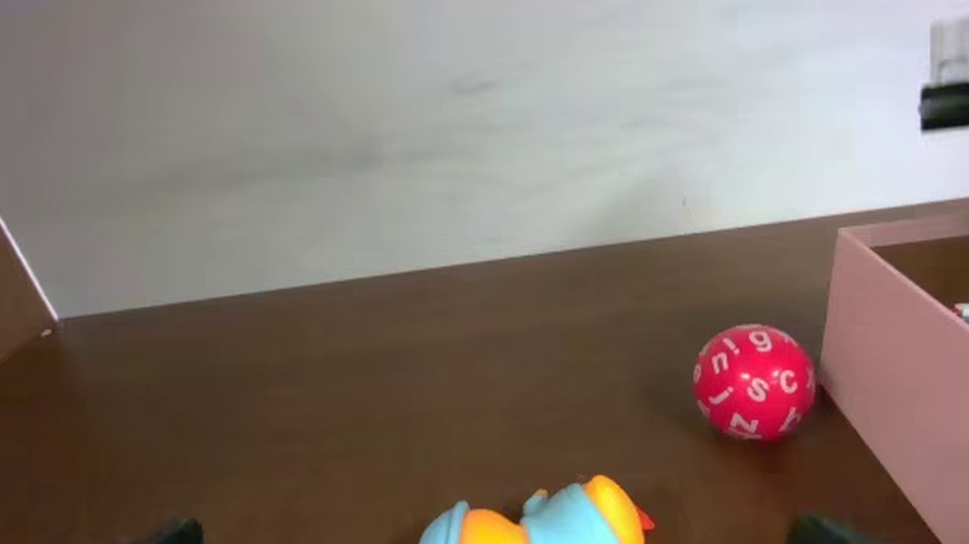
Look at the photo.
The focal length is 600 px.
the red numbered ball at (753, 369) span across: 2.4 inches
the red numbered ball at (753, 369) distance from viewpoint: 12.5 inches
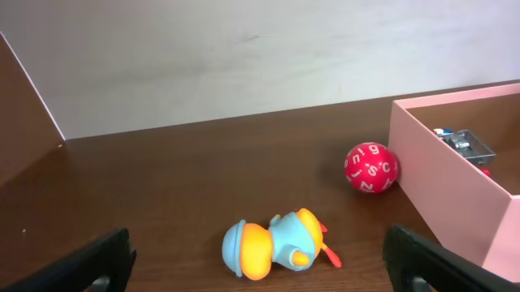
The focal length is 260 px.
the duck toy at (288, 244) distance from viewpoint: 9.8 inches
